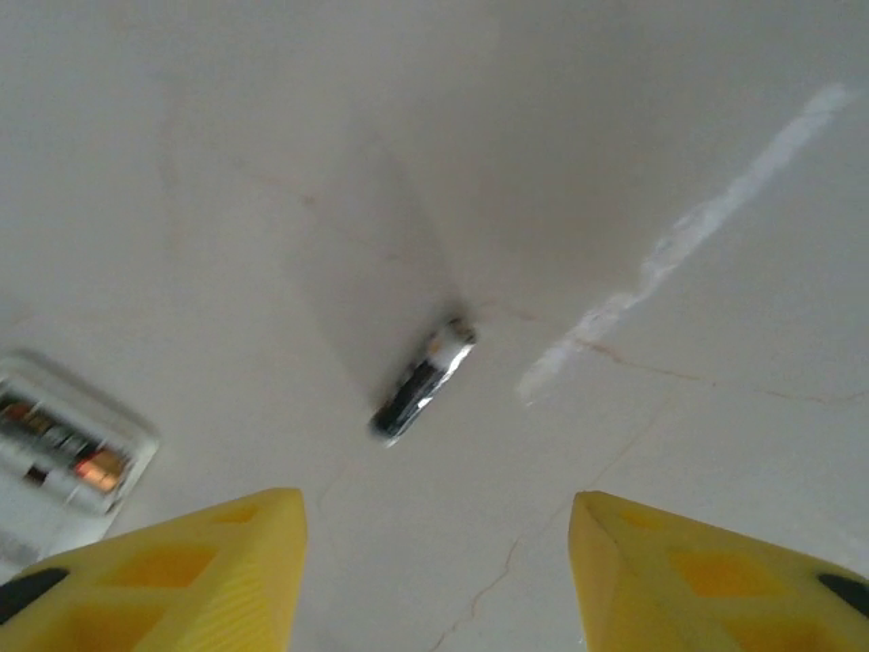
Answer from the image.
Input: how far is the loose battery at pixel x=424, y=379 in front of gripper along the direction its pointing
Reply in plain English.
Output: Measured along the approach axis, the fingertips are short of the loose battery at pixel x=424, y=379 by 47 mm.
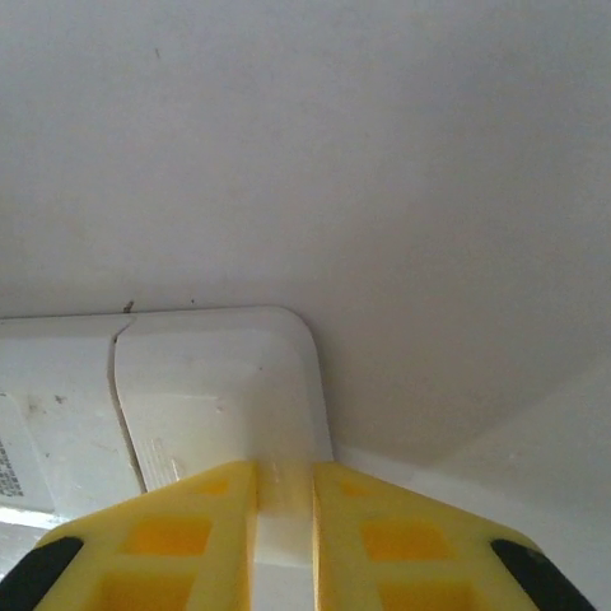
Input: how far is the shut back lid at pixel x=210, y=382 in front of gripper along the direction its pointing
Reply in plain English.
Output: Measured along the approach axis, the fingertips are short of the shut back lid at pixel x=210, y=382 by 6 mm.
